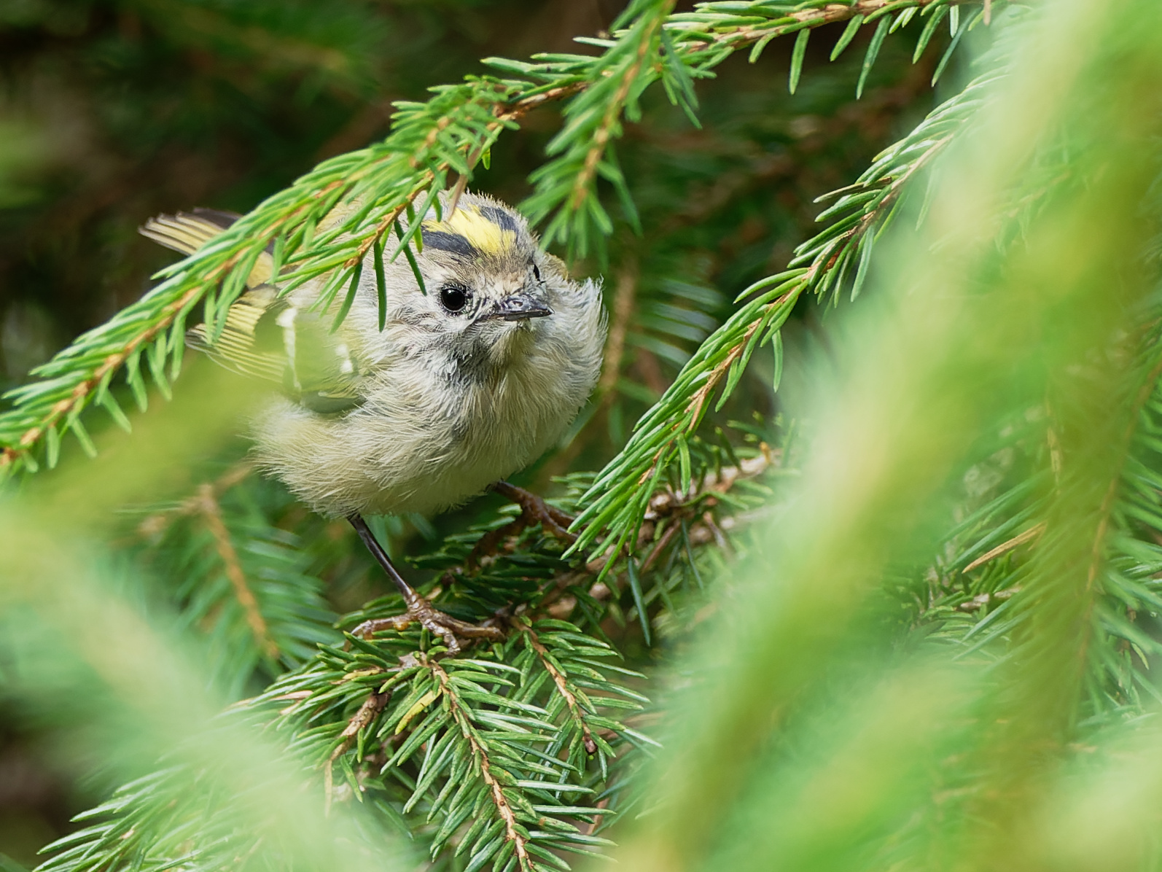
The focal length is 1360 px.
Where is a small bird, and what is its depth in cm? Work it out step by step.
Pixel: (412, 375)
Opposite edges: (193, 347), (598, 364)
Size in pixels = √((598 − 193)² + (364 − 347)²) = 405 px
True size ≈ 6.1 cm
Depth = focal length × true size / size in pixels = 1360 × 6.1 / 405 = 20.5 cm
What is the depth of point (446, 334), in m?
0.205
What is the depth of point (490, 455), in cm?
19.7
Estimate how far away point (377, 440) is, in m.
0.200
